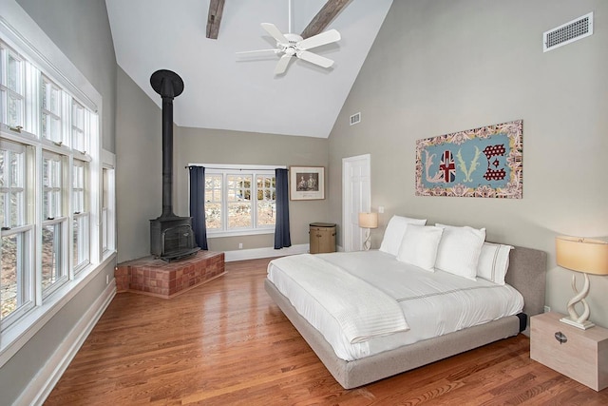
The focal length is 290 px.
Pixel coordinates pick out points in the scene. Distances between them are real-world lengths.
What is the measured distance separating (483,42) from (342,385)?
12.4 ft

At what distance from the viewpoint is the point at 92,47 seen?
3219mm

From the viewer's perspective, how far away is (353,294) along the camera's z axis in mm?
2395

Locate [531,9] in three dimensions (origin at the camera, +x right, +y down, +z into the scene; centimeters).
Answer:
(224, -190, 287)

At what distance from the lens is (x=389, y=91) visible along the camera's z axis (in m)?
4.72

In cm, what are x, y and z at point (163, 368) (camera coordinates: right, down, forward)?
(-115, 135, 238)

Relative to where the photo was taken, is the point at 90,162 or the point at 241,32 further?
the point at 241,32

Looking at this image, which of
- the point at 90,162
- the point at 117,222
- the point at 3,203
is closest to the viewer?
the point at 3,203

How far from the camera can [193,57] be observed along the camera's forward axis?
452 cm

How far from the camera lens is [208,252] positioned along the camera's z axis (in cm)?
512

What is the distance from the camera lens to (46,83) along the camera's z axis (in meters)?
2.43

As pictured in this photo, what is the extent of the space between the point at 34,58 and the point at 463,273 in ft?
13.2

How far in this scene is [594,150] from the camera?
2.46 metres

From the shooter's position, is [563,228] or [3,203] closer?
[3,203]

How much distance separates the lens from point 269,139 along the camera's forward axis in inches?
245

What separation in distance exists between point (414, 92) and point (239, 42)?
274cm

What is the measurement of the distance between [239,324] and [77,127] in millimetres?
2693

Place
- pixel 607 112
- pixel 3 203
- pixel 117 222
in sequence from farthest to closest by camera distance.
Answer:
pixel 117 222
pixel 607 112
pixel 3 203

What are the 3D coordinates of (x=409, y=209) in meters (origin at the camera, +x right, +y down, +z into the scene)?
(1.60, 0.10, 4.39)

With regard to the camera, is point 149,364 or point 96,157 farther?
point 96,157

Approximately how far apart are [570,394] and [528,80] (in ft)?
8.98

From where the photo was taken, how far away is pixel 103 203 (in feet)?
12.6

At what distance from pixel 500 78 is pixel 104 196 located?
5.08m
